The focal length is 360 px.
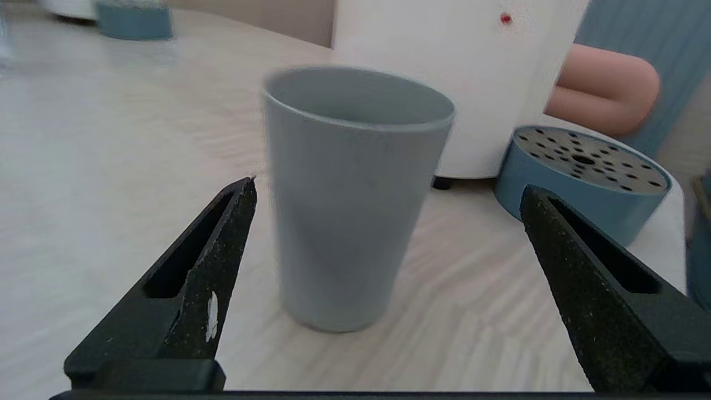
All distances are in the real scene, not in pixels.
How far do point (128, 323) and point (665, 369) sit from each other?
0.097 metres

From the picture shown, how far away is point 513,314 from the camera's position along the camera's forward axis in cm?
20.8

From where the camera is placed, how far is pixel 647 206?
261 mm

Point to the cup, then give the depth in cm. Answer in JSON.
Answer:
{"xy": [350, 195], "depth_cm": 13.2}

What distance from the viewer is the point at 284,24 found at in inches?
53.41

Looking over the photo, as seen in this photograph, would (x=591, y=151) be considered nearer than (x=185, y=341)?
No

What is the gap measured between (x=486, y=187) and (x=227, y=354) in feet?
0.865

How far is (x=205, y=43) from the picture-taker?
2.253 ft

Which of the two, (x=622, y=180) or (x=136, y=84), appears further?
(x=136, y=84)

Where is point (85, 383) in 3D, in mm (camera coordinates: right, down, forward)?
(-46, 30, 60)

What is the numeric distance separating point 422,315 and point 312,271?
74mm

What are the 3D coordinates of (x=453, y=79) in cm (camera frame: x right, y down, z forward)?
(7.1, -9.3, 27.0)

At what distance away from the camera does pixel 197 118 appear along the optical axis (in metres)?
0.388

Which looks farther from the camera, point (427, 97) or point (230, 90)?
point (230, 90)

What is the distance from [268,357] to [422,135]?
120 millimetres

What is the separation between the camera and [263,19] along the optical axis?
1.272 m

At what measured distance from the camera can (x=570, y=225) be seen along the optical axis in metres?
0.099

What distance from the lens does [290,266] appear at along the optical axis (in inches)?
6.54
